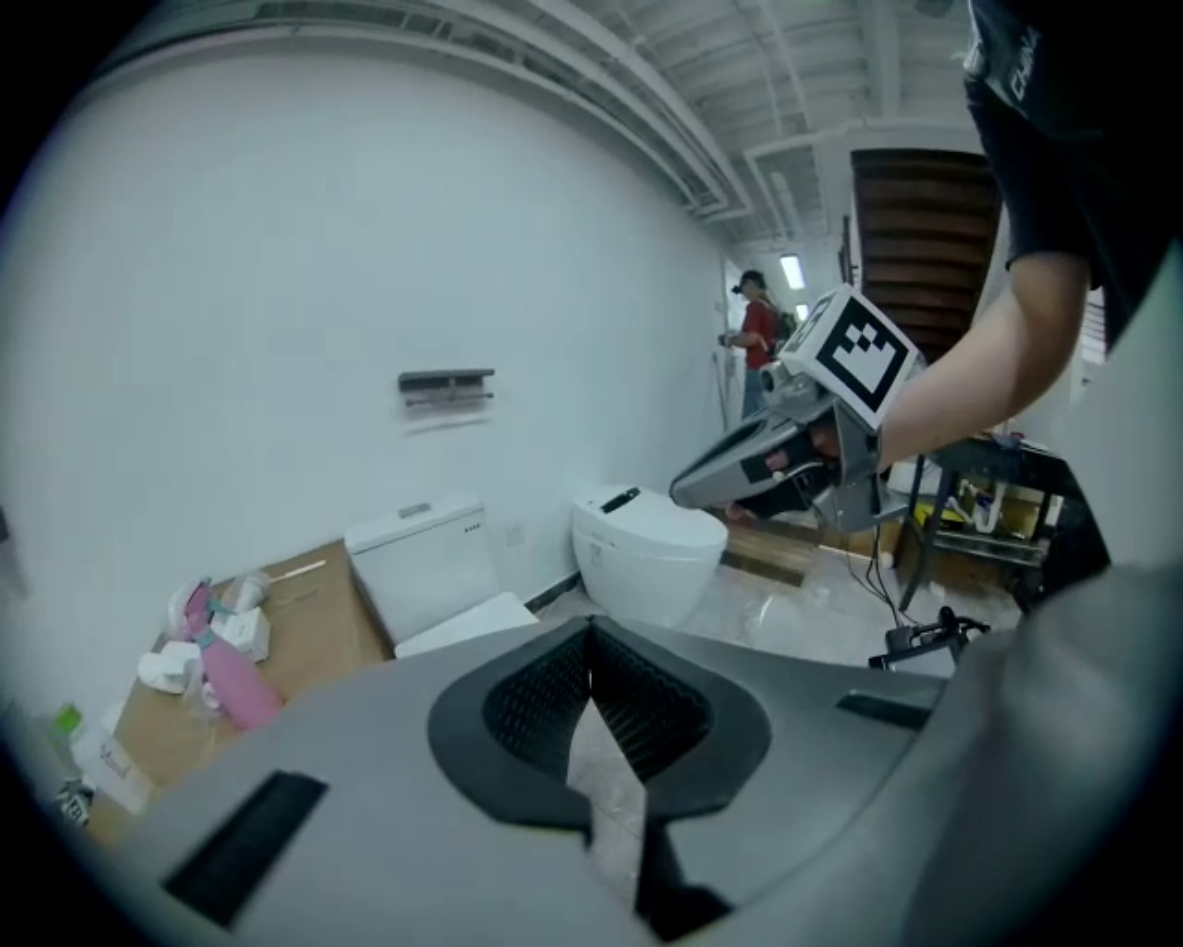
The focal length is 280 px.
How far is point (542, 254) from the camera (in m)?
1.001
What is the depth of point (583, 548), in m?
1.229
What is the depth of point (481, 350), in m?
0.913
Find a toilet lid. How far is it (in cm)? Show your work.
Position in the image: (631, 518)
Edges: (578, 504), (725, 541)
Size in the image = sqrt((725 - 578)**2 + (541 - 504)**2) = 152 px
Actual size ~ 61.8 cm
Distance from the camera = focal length * actual size / size in the image = 280 * 61.8 / 152 = 113.8 cm
